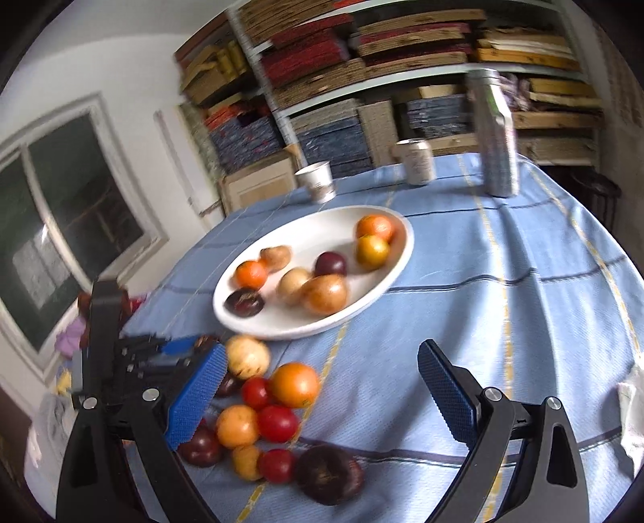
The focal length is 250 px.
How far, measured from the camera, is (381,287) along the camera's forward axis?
205 millimetres

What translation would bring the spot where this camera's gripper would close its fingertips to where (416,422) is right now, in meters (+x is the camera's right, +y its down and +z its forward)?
(0.058, 0.058, 0.000)

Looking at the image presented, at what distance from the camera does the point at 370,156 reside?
127.4cm

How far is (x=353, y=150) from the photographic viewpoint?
1272mm

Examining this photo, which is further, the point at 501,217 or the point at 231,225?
the point at 231,225

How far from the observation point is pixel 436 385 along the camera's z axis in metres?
0.087

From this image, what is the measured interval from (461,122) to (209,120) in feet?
5.389

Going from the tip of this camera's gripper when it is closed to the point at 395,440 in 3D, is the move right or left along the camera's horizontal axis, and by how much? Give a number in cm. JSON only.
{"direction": "right", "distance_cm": 4.6}

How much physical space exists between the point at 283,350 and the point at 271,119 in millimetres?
1534

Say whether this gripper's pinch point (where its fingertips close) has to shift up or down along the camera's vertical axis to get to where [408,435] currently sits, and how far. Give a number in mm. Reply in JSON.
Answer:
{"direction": "down", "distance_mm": 64}

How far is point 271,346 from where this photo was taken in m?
0.248

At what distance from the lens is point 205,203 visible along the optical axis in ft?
5.036

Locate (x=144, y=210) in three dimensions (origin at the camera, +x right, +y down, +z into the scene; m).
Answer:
(-1.107, -0.397, 1.205)

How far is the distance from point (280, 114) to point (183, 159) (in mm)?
716

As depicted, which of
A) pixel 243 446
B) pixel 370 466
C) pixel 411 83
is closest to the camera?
pixel 370 466

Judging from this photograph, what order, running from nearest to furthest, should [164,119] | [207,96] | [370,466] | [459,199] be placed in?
[370,466] < [459,199] < [164,119] < [207,96]

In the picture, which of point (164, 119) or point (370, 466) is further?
point (164, 119)

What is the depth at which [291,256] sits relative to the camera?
0.342 meters

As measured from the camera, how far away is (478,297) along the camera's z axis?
19.1 cm

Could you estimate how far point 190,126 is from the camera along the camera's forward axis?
1.339 m

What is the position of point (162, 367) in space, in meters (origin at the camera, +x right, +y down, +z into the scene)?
(-0.156, 0.091, 0.192)

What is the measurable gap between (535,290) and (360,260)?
0.599 feet

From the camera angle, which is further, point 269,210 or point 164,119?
point 164,119

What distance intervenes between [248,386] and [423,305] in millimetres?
172

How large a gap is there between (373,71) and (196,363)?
1.376 meters

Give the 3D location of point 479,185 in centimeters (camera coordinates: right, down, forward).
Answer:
(28.4, -16.2, 36.6)

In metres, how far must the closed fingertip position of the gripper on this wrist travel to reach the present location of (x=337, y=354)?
0.091
